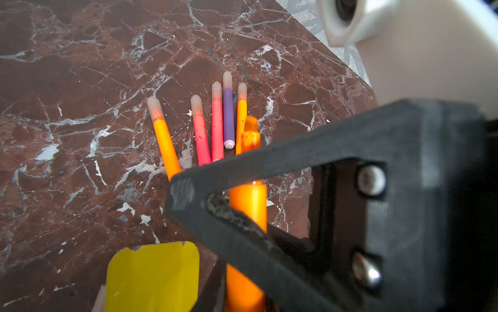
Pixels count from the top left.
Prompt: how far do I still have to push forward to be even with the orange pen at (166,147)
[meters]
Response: 0.13 meters

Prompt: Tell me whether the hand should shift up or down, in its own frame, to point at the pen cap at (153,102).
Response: up

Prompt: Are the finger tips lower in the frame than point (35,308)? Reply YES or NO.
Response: NO

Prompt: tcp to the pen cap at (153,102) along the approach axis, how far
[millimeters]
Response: 177 millimeters

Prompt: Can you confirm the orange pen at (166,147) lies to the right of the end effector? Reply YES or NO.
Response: NO

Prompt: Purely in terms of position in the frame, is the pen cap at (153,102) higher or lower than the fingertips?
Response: higher

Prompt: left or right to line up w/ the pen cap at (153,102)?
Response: left

